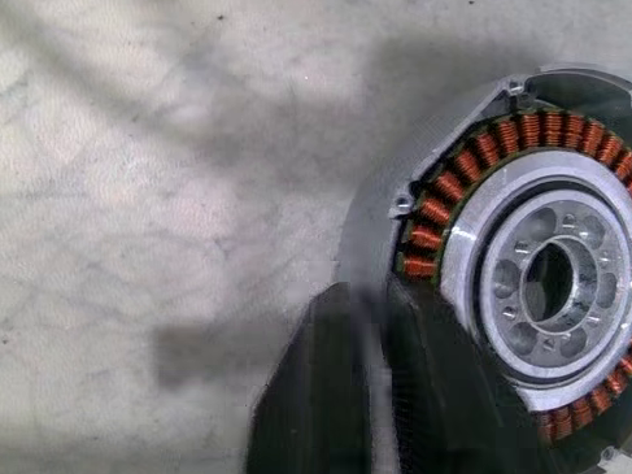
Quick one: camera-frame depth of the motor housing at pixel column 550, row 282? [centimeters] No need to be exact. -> 12cm.
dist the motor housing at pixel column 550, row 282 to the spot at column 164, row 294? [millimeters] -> 86mm.
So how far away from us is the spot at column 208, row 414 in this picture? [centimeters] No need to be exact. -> 11cm.
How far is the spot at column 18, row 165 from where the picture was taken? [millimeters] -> 97mm.
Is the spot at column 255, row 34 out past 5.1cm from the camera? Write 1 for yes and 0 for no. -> 1
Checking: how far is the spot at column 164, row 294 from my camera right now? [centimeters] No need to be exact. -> 11cm.
